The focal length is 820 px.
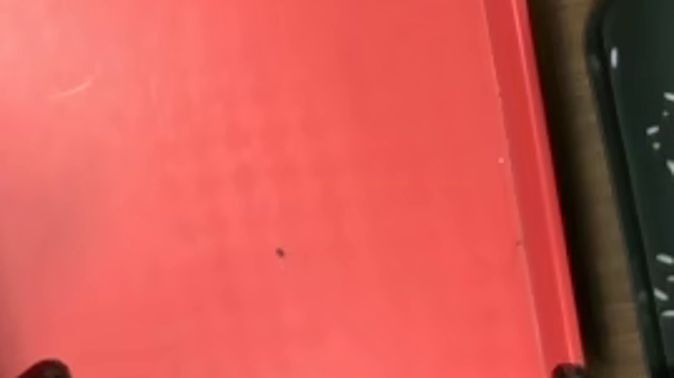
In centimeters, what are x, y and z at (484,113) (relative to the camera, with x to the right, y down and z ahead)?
(5.7, -3.0, 31.7)

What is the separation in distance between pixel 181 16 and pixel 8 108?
0.315ft

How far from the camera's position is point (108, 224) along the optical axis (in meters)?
0.366

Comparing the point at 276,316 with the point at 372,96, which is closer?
the point at 372,96

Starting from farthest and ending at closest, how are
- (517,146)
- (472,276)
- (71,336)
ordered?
(71,336)
(472,276)
(517,146)

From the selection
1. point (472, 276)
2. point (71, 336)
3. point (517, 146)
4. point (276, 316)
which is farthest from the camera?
point (71, 336)

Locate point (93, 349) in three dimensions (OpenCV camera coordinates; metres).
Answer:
(-0.114, 0.074, 0.385)

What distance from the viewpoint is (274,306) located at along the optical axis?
1.174 ft

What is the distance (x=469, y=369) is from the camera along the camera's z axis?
0.346m

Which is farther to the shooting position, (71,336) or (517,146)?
(71,336)

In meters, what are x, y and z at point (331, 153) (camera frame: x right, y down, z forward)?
(-0.002, -0.015, 0.334)

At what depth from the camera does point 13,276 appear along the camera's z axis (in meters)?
0.384

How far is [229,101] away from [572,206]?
0.471 ft

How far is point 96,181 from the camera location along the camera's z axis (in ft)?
1.185

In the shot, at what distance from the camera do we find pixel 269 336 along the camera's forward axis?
0.362 metres

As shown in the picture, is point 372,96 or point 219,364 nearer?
point 372,96

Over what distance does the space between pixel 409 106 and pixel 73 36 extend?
0.149 m

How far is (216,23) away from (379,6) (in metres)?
0.068

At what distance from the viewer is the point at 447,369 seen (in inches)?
13.70

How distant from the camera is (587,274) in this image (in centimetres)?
32.6

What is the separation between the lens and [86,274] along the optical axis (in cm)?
37.5

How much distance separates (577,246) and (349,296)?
95mm

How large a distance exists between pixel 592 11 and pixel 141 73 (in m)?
0.184
